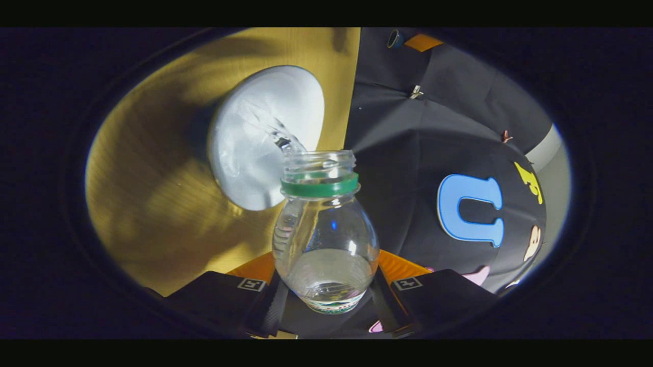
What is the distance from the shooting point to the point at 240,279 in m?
0.079

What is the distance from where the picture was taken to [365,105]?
493 millimetres

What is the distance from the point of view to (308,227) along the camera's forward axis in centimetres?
8.5

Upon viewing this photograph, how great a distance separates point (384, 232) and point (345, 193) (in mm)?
472

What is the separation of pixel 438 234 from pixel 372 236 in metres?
0.463

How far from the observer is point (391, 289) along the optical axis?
0.075m

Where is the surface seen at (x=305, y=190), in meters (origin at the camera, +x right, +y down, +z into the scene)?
(-0.008, -0.005, 0.080)

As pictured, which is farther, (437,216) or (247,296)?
(437,216)

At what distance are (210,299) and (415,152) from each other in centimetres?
66.1

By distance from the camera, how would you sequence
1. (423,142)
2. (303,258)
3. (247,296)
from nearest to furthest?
1. (247,296)
2. (303,258)
3. (423,142)

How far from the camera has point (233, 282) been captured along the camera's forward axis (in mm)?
74

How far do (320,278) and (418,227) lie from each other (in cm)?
47.9

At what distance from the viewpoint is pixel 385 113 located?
50.0 cm

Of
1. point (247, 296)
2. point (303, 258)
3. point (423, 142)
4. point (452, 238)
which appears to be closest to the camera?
point (247, 296)

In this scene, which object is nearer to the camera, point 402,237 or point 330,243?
point 330,243

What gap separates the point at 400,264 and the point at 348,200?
0.226ft

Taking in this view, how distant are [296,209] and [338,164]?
3.4cm

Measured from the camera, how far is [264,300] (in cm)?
6.8

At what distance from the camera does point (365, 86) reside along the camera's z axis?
45.9 cm

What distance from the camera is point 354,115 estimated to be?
0.514m

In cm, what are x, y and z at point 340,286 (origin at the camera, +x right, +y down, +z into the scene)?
(1.1, 6.0, 8.8)

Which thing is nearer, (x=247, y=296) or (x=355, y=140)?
(x=247, y=296)

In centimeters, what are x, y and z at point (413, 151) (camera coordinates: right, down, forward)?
(33.2, -20.0, 52.5)
